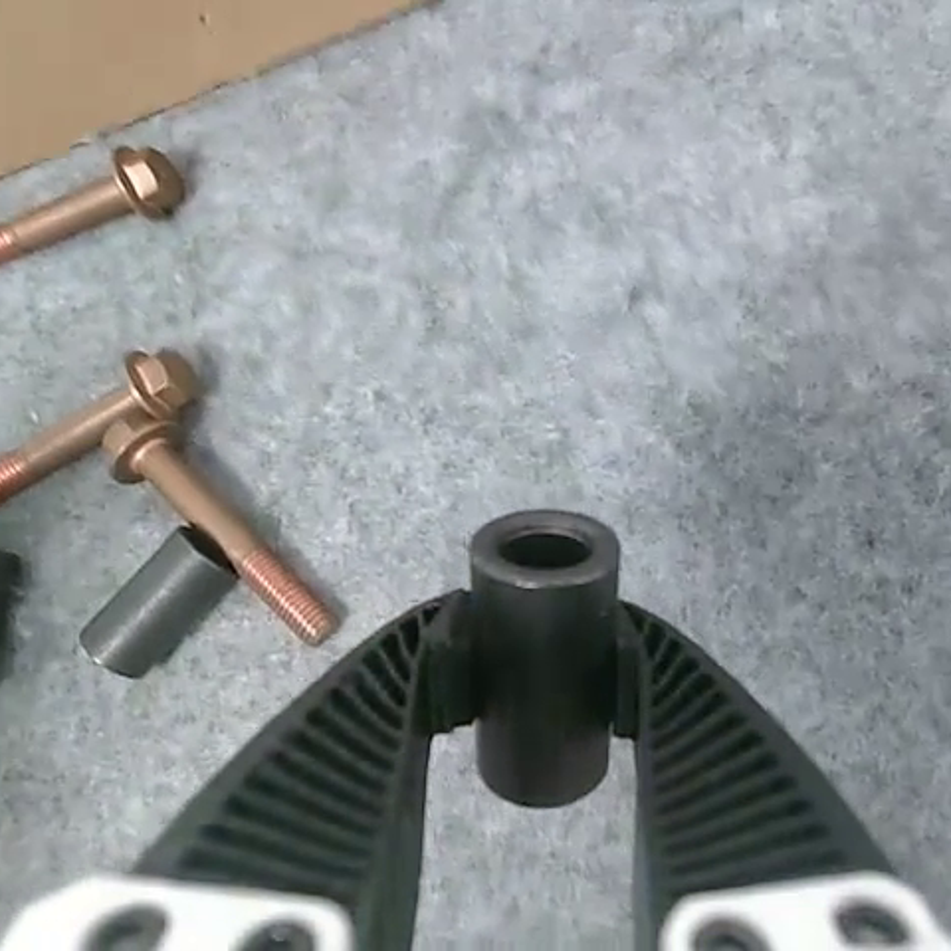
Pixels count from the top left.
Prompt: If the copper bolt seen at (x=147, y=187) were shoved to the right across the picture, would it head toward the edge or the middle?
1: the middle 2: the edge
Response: 1: the middle

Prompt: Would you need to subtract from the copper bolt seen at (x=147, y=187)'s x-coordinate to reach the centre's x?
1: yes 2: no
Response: 2: no

